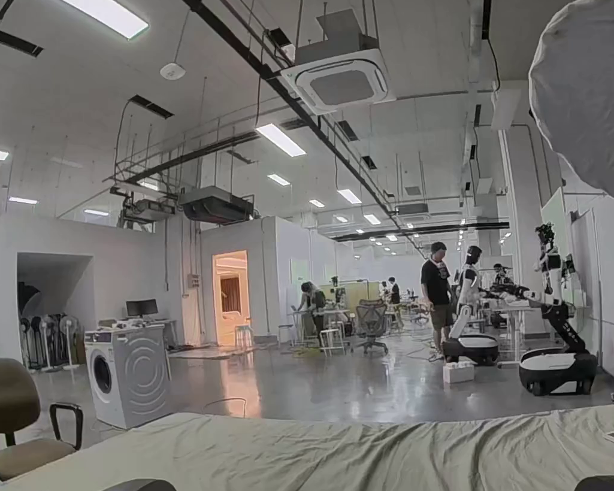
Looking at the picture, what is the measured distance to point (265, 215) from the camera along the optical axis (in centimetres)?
874.6

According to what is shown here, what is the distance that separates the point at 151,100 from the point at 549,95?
24.069ft

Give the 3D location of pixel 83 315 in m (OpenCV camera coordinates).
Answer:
(-5.209, 1.272, 6.768)

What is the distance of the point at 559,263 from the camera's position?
2269 millimetres

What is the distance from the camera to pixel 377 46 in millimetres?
3199

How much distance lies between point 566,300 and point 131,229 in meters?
8.814

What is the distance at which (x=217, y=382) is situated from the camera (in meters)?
4.385

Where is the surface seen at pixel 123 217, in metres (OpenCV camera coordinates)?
(-4.518, -0.856, 7.752)

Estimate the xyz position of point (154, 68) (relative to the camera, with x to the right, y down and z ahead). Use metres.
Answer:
(-2.890, -3.334, 5.535)

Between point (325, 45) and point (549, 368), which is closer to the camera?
point (549, 368)

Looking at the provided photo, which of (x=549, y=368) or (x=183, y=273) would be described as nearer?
(x=549, y=368)

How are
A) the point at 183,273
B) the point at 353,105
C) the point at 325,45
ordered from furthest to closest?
the point at 183,273
the point at 353,105
the point at 325,45

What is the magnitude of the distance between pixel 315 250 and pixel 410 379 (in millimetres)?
5164

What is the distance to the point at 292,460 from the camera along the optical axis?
0.870 meters

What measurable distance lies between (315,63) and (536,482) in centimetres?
368.3

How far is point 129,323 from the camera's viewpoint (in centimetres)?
286.6

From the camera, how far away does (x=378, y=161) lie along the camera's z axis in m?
8.727

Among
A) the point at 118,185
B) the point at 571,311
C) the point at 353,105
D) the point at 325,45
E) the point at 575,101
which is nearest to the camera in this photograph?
the point at 575,101

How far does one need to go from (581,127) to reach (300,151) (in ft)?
16.193

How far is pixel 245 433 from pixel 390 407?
1968 millimetres

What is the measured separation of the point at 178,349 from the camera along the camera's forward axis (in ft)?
24.436

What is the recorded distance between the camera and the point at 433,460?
0.753 m

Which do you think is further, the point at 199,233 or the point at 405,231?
the point at 199,233
